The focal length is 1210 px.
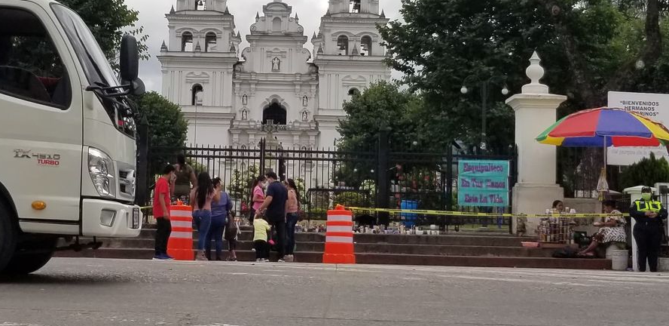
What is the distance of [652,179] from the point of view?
2309 centimetres

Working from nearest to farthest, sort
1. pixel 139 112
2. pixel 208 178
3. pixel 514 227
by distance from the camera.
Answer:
1. pixel 139 112
2. pixel 208 178
3. pixel 514 227

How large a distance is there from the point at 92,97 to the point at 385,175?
14811 millimetres

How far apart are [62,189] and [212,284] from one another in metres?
1.68

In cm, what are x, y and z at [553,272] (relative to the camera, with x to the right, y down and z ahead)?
(287, 143, 1616)

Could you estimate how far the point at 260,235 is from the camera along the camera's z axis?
19713 millimetres

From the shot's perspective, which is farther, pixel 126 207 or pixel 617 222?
pixel 617 222

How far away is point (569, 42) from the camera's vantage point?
31329 millimetres

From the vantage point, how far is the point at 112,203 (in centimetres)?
1013

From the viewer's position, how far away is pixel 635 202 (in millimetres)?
18729

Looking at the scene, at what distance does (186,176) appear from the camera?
20.0m

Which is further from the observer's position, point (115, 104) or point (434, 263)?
point (434, 263)

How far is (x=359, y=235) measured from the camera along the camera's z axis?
22344mm

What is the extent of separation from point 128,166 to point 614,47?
3659 cm

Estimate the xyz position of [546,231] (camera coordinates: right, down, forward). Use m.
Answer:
(3.78, 1.21, 21.95)

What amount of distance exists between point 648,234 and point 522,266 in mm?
2471

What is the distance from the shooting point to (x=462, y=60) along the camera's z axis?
40.4 meters

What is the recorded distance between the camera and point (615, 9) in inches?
1952

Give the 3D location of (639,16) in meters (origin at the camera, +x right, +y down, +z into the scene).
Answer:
(14.20, -6.85, 57.00)

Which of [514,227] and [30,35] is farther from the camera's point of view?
[514,227]

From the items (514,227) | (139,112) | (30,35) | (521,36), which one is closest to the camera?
(30,35)

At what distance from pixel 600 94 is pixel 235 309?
2609cm

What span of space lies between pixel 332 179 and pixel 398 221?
3.59m
